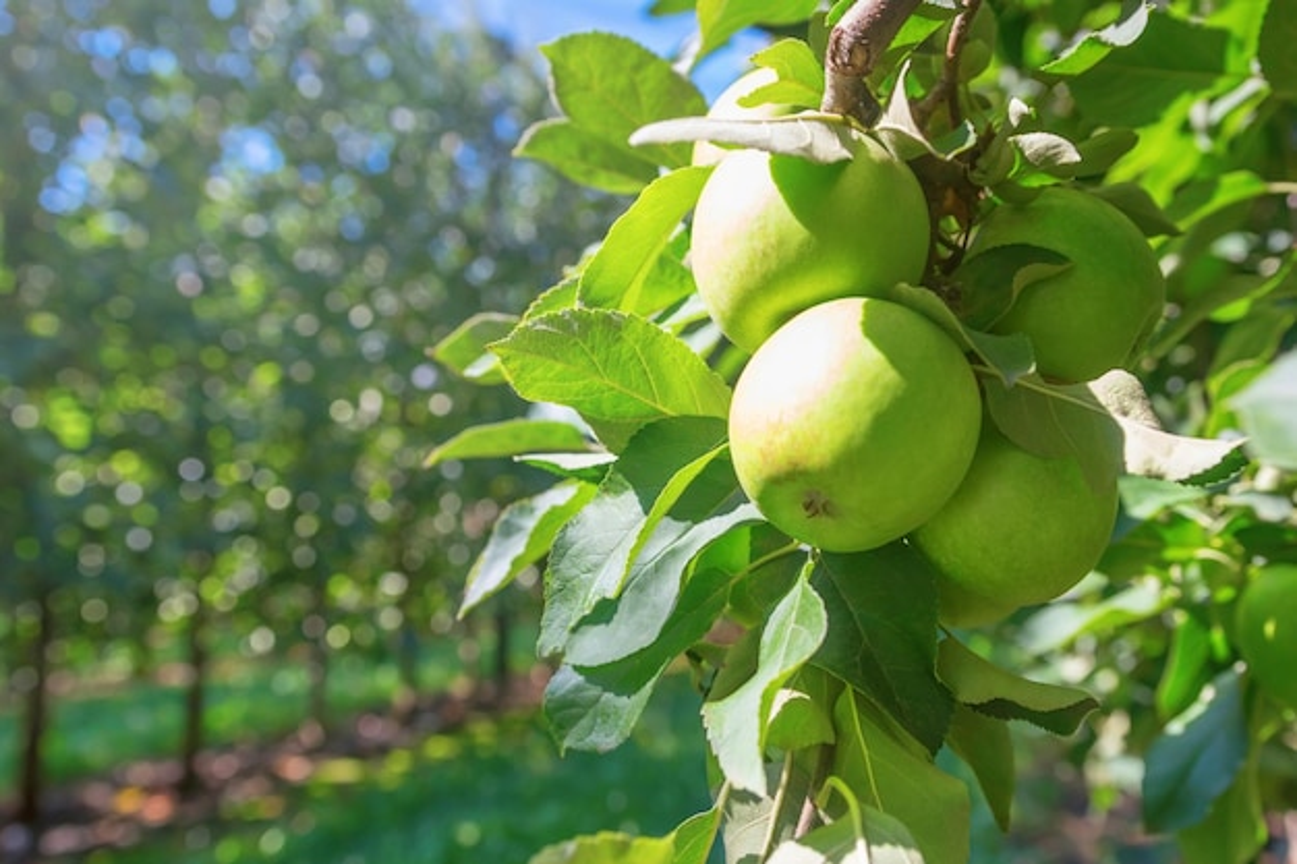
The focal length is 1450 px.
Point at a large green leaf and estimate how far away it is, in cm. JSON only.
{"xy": [610, 367], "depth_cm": 49.0}
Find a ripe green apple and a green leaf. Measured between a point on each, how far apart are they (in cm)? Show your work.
Ripe green apple: at (854, 423), depth ≈ 43.1 cm
Green leaf: at (1105, 429), depth ≈ 44.0 cm
Offset across the image ≈ 7.7 cm
Depth offset = 44.0 - 43.1 = 0.9 cm
Distance = √(offset across the image² + depth offset²) = √(7.7² + 0.9²) = 7.8 cm
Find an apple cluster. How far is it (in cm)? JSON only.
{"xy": [906, 378], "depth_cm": 42.8}
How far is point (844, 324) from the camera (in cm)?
43.8
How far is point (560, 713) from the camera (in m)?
0.506
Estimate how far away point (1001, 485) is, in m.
0.462
